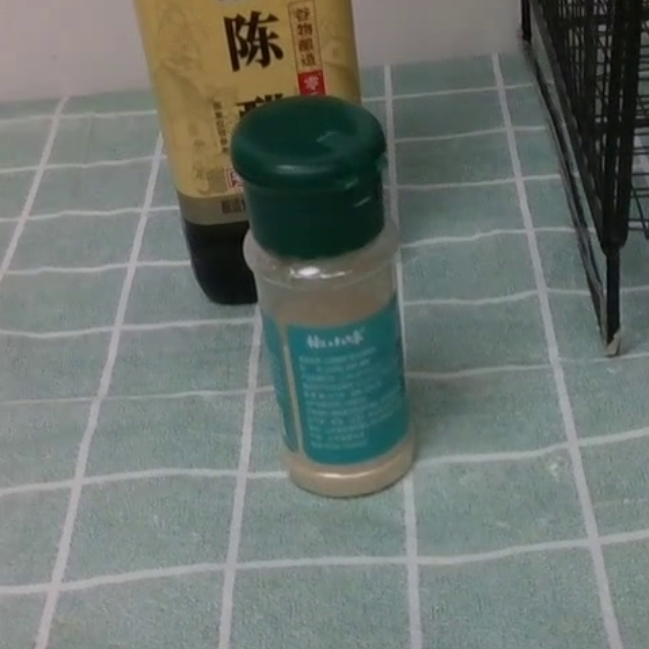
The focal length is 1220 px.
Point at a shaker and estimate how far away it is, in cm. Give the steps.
Position in the image: (329, 300)
Edges: (301, 96), (356, 496)
Apparent span = sqrt((356 - 301)**2 + (496 - 96)**2) = 404 px
Real span ~ 10.8 cm
Depth = focal length * real span / apparent span = 1220 * 10.8 / 404 = 32.6 cm
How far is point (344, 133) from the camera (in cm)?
28.4
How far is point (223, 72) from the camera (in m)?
0.36
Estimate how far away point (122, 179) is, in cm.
49.4
